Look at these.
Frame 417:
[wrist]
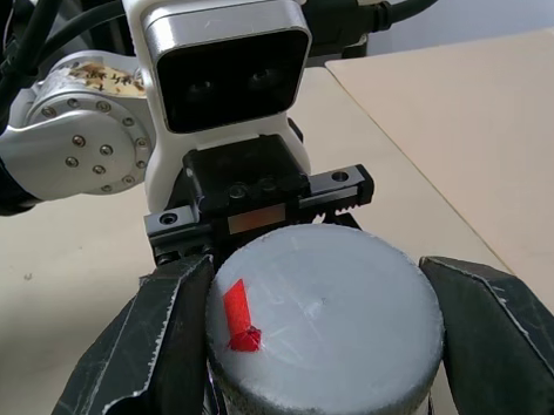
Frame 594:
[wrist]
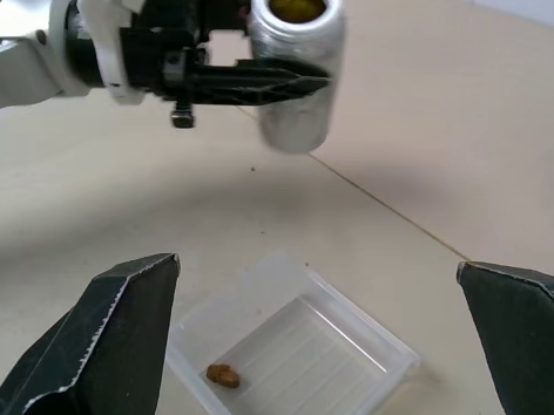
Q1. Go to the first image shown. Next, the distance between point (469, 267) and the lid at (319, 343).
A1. 3 centimetres

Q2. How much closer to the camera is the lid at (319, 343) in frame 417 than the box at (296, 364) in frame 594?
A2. 18 centimetres

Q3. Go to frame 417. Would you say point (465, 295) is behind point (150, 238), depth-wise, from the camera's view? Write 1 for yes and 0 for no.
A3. 0

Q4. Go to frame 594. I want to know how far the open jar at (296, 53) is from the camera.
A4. 23 centimetres

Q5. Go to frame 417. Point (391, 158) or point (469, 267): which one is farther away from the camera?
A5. point (391, 158)

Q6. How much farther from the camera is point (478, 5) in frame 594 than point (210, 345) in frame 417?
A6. 53 centimetres

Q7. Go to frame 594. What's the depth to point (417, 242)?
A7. 32 centimetres

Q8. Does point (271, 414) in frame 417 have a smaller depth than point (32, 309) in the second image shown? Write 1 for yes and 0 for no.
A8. 1

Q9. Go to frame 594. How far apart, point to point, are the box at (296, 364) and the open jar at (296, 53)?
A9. 17 centimetres

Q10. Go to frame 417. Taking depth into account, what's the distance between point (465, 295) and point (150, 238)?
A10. 10 centimetres

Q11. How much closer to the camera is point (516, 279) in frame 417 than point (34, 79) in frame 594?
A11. 17 centimetres

